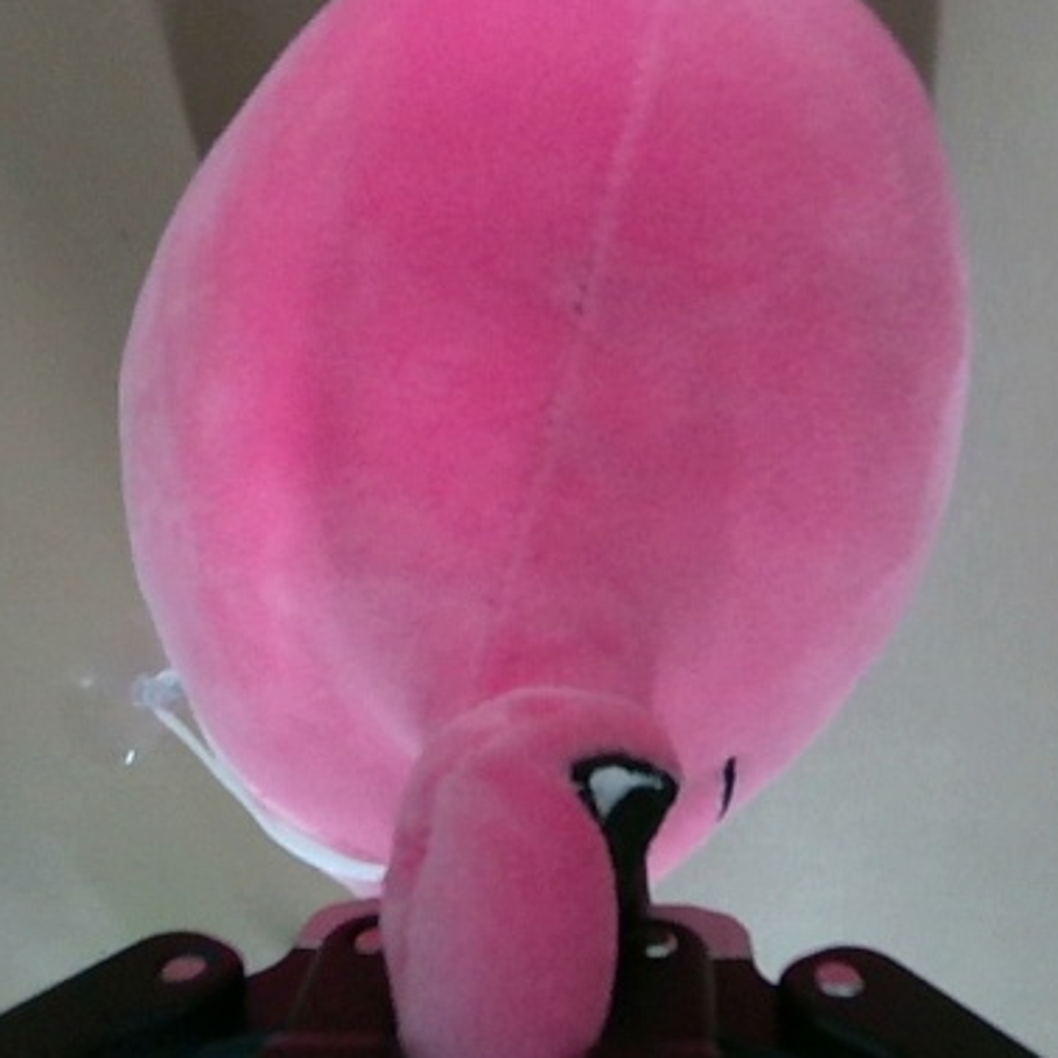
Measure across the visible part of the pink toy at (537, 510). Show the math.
True size ≈ 10.9 cm
Edges: (152, 274), (844, 698)
Size in the image = √((844 − 152)² + (698 − 274)²) = 812 px
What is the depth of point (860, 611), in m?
0.138
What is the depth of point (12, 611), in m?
0.361
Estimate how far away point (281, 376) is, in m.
0.127
